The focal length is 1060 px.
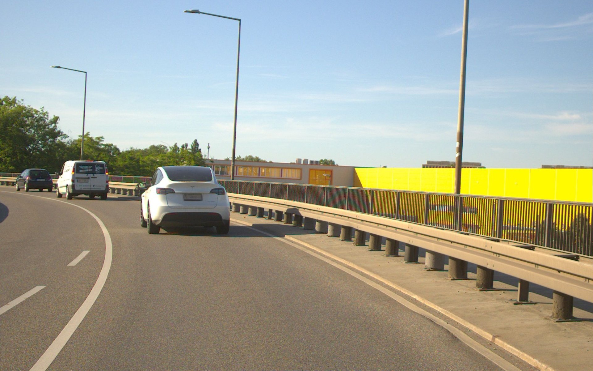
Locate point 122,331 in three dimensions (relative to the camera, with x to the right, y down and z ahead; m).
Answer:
(-1.61, 1.39, 9.92)

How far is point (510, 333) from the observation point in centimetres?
936

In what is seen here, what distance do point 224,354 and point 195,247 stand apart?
38.5 feet

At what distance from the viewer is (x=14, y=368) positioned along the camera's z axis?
7.98 meters

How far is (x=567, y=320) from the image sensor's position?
985 cm

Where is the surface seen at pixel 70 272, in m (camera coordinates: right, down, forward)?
(-3.33, 1.34, 15.72)

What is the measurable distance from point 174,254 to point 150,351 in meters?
9.92

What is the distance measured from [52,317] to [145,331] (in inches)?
58.1

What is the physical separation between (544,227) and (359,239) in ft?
14.6

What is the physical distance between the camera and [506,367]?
8.13 m

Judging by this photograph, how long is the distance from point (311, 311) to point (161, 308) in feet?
5.39

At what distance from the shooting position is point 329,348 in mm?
8858

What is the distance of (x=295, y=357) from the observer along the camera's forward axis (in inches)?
333

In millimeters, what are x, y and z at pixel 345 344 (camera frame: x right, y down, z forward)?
(439, 1390, 9083)

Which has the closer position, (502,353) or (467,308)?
(502,353)

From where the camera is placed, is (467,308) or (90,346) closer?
(90,346)

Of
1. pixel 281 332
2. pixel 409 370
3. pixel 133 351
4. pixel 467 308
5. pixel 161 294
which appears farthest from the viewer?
pixel 161 294

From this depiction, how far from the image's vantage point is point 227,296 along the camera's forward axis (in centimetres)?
1260

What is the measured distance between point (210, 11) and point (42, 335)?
40271 mm

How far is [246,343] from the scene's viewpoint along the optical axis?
360 inches

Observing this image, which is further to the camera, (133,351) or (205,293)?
(205,293)

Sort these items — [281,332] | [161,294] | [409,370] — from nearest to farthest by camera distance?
[409,370]
[281,332]
[161,294]

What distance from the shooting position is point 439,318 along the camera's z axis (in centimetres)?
1073
